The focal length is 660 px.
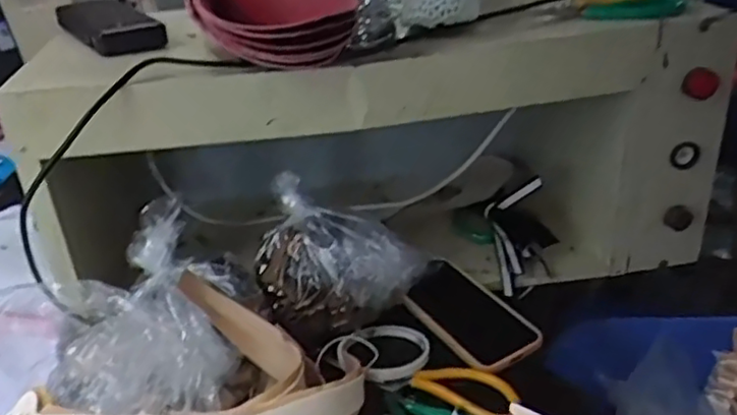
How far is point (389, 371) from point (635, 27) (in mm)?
383

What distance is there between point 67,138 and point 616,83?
55.6 centimetres

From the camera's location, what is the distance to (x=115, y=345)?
0.485 meters

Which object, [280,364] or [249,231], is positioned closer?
[280,364]

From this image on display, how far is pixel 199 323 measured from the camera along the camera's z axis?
0.571 meters

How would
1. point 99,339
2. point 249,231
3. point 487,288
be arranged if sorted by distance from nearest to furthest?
1. point 99,339
2. point 487,288
3. point 249,231

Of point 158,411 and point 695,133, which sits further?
point 695,133

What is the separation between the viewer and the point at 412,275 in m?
0.663

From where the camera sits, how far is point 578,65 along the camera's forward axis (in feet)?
2.167

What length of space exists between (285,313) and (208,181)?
32.8 centimetres

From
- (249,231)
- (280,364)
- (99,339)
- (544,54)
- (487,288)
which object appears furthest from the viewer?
(249,231)

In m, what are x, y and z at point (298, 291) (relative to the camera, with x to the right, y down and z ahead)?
(-0.067, 0.081, 0.638)

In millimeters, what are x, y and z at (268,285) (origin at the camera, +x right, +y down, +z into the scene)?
(-98, 76, 650)

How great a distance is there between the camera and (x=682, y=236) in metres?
0.700

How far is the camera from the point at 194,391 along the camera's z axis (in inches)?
19.79

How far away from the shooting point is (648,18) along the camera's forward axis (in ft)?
1.964

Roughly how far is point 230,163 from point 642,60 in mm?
507

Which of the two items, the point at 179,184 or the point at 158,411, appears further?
the point at 179,184

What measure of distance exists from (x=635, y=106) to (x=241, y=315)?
427 millimetres

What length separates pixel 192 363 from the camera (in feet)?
1.686

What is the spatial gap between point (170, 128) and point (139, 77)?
0.052 metres

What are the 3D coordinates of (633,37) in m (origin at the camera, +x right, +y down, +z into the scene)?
(0.246, -0.158, 0.615)

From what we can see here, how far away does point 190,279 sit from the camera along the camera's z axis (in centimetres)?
60.3
